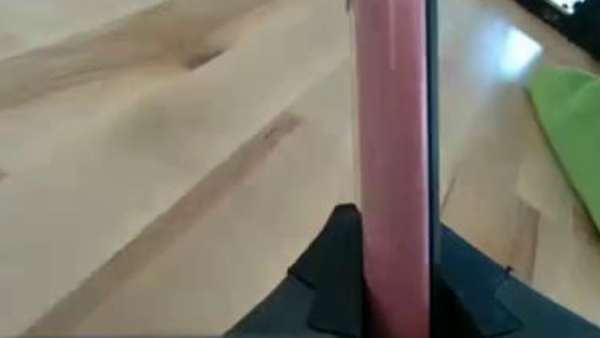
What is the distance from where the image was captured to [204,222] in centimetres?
20.2

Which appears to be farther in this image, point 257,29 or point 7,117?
point 257,29

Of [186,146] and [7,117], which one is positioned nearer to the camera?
[7,117]

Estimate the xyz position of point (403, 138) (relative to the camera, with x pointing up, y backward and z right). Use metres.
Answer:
(0.004, -0.066, 0.013)

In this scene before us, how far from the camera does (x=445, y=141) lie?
12.17 inches

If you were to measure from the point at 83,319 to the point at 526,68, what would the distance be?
412mm

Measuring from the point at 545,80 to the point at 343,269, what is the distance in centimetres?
38.4

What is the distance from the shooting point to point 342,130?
275 millimetres

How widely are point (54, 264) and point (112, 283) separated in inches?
0.72

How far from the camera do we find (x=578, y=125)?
1.163ft

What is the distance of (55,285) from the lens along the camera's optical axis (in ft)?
0.542

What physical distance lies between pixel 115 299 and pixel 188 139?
0.260ft

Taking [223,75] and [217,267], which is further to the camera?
[223,75]

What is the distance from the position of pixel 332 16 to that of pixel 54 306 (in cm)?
26.0

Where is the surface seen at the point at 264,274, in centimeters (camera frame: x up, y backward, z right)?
(-3.9, -19.7, -1.3)

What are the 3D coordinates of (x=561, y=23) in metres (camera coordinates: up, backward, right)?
(0.163, -0.561, 0.294)

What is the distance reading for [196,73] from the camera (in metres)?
0.258

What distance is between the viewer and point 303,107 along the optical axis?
0.274 meters

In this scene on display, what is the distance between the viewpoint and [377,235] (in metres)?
0.070

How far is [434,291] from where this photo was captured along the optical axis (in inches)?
2.82

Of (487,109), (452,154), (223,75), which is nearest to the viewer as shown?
(223,75)

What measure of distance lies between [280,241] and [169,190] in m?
0.047

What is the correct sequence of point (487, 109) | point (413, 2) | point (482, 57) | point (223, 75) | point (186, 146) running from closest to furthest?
point (413, 2), point (186, 146), point (223, 75), point (487, 109), point (482, 57)
